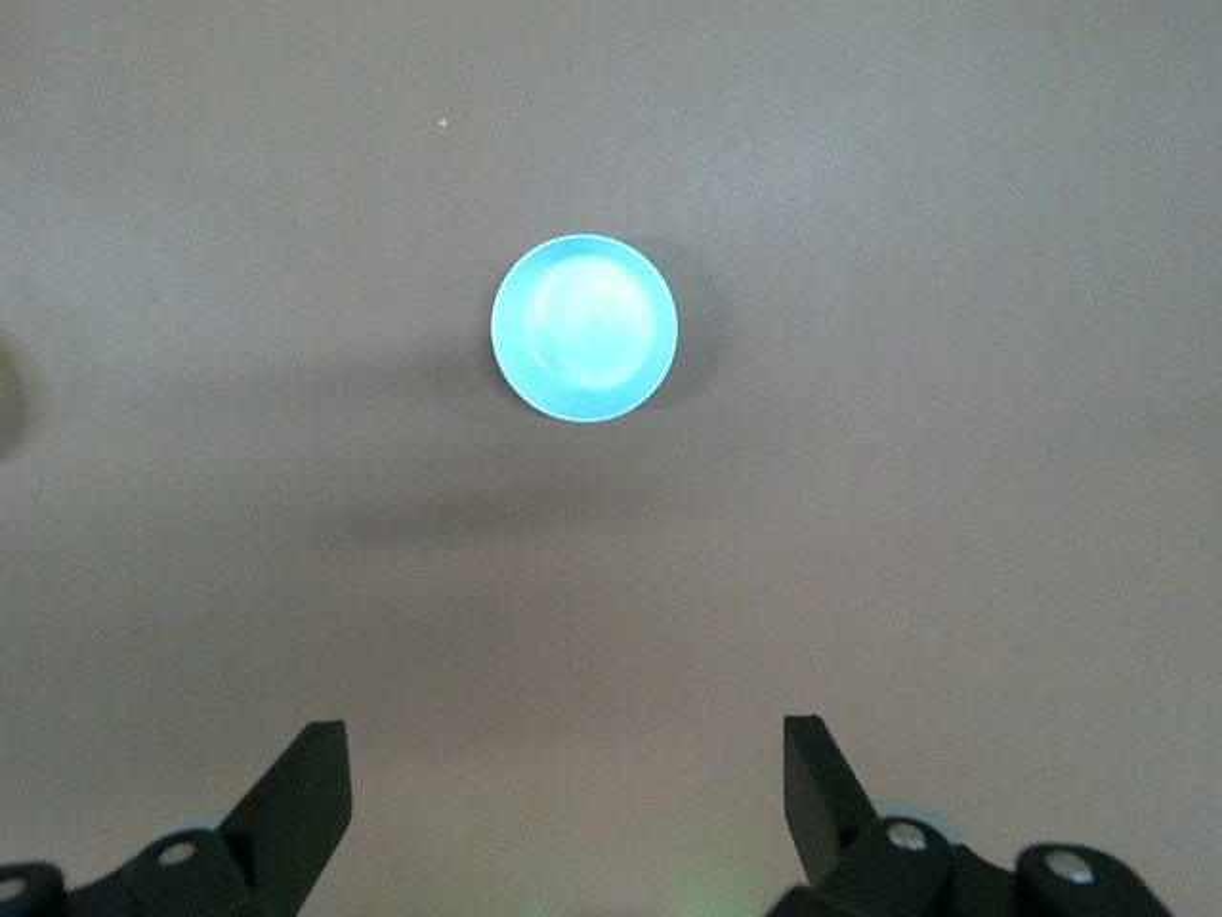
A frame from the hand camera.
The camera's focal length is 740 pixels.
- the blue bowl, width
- It measures about 12.4 cm.
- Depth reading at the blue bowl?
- Approximately 51.6 cm.
